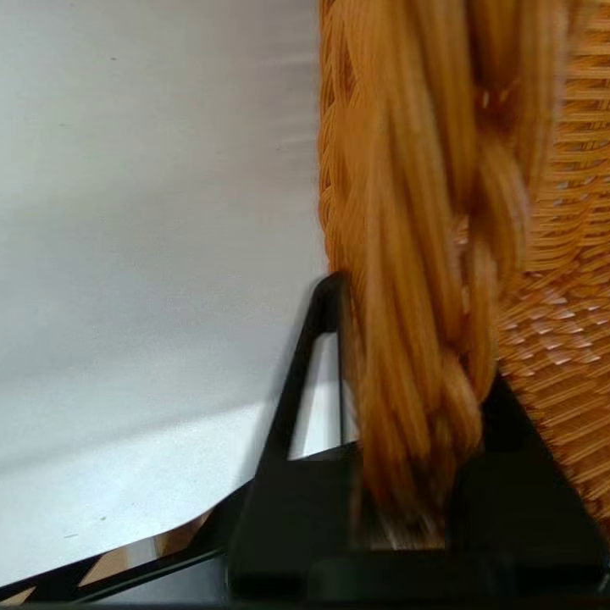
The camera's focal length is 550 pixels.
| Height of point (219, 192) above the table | 0.000m |
